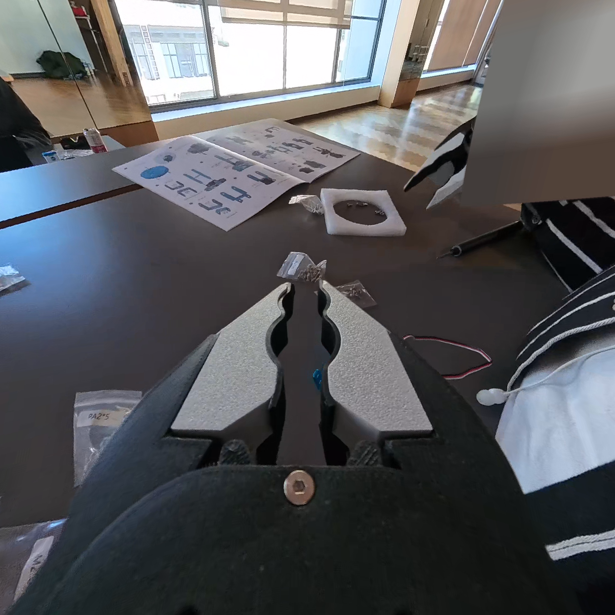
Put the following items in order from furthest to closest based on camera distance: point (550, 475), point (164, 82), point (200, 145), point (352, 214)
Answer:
point (164, 82) → point (200, 145) → point (352, 214) → point (550, 475)

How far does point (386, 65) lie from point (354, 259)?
6635 mm

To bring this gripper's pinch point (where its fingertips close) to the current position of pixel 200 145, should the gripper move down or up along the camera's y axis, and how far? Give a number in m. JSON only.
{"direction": "up", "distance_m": 0.307}

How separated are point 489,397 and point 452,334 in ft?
0.239

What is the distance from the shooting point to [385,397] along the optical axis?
2.82 inches

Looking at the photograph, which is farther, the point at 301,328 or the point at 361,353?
the point at 301,328

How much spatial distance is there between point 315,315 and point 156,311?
0.165m

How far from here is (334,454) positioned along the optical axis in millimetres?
193

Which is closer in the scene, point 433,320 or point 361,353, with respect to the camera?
point 361,353

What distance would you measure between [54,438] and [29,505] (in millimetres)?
39

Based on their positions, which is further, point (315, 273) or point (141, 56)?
point (141, 56)

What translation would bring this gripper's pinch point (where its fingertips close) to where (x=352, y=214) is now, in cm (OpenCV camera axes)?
(7.4, -13.6, 26.7)

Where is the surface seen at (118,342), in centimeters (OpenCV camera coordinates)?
(-17.6, 3.3, 24.0)

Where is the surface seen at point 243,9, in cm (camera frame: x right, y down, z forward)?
(-75.1, -350.6, 303.2)

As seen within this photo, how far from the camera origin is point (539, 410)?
7.21 inches

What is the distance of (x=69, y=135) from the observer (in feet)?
6.851

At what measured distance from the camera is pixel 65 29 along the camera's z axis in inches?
70.52

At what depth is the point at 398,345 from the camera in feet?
0.295

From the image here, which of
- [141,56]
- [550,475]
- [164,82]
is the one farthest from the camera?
[164,82]

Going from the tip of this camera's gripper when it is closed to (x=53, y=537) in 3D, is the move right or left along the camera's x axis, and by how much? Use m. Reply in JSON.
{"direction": "left", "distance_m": 0.149}

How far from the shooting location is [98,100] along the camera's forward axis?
2.097m

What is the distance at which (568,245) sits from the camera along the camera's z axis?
0.335 m

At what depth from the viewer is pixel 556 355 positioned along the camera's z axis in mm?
199

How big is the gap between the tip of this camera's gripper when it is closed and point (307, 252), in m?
0.204

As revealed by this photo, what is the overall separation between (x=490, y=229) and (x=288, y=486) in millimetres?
505

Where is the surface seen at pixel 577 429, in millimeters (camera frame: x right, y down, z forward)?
(161, 73, 154)

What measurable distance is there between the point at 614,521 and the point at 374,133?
496.9 centimetres
